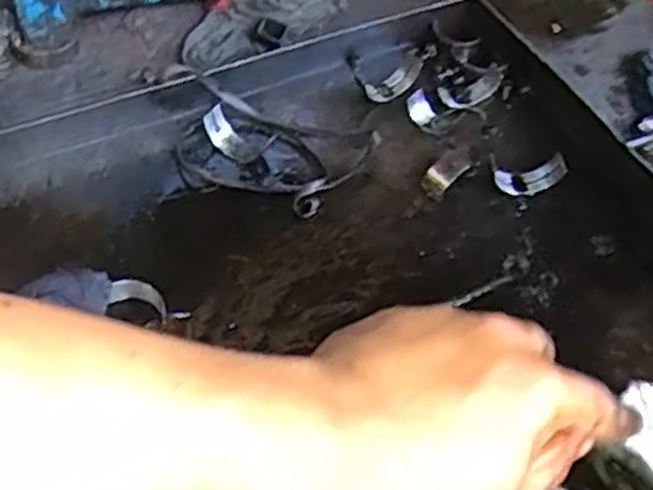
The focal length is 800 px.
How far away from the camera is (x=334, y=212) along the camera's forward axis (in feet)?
2.544

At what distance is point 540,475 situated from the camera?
32.4cm

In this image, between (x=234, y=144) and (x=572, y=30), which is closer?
(x=234, y=144)

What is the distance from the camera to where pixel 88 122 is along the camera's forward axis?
30.59 inches

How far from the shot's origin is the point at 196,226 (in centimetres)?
77.1

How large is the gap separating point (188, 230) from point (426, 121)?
10.85 inches

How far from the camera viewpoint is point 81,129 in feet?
2.549

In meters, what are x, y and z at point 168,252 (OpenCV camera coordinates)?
(-0.151, 0.007, 0.759)

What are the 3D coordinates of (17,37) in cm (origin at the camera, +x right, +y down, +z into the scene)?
(-34.1, -22.9, 86.4)

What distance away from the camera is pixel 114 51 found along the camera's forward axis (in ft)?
2.943

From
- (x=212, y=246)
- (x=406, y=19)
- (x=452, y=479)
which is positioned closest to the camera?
(x=452, y=479)

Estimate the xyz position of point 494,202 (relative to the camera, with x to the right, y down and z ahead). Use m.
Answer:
(0.165, -0.042, 0.798)

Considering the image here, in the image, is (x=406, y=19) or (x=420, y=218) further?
(x=406, y=19)

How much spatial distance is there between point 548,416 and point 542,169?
1.787 feet

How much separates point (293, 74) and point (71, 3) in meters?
0.251

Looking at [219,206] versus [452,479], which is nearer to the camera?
[452,479]

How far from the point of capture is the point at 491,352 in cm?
30.4

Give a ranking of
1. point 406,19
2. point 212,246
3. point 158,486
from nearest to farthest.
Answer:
1. point 158,486
2. point 212,246
3. point 406,19

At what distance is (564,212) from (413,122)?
6.96 inches

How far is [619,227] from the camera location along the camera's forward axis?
782 mm

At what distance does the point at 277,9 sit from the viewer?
0.907 m

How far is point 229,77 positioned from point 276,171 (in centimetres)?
11.2

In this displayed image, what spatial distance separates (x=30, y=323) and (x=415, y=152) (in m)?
0.612
